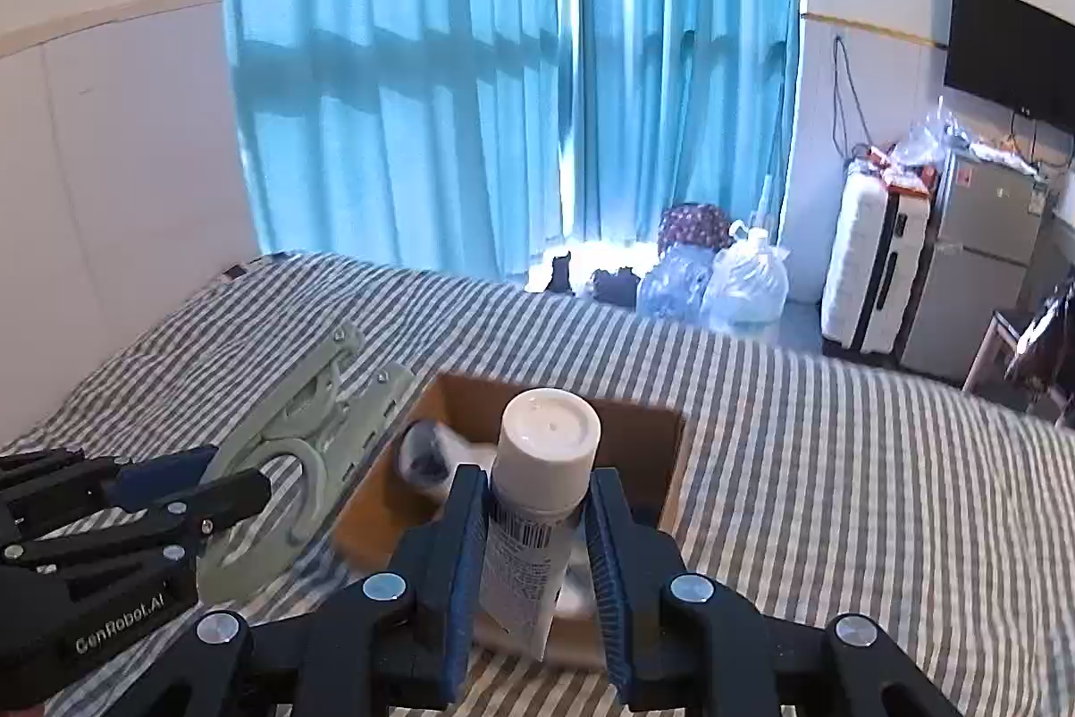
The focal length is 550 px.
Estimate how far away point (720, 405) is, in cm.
55.5
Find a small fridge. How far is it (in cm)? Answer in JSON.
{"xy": [975, 277], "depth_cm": 140.5}
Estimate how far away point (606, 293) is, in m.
2.111
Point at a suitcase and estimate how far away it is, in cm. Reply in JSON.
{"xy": [868, 268], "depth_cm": 156.4}
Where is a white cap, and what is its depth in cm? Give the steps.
Pixel: (546, 447)
Edge pixels: (529, 519), (560, 389)
Span in pixels = sqrt((560 - 529)^2 + (519 - 389)^2) = 134 px
True span: about 2.7 cm
Distance from the camera = focal length * true span / span in pixels = 550 * 2.7 / 134 = 11.1 cm
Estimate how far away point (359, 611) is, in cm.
7.0
